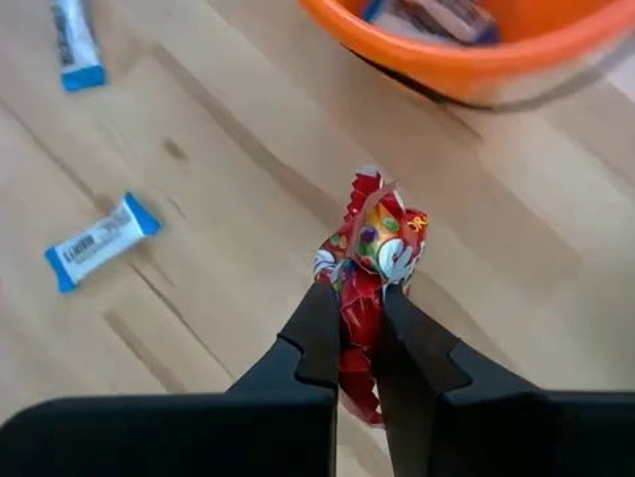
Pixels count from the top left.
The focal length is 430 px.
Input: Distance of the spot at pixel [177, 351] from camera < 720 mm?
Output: Yes
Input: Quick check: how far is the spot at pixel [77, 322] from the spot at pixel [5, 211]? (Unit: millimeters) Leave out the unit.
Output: 107
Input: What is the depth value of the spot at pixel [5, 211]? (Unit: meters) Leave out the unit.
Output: 0.341
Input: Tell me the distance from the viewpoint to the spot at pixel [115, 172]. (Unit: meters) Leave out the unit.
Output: 0.323
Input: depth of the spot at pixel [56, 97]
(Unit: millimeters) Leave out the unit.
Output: 333
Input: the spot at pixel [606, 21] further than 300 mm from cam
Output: No
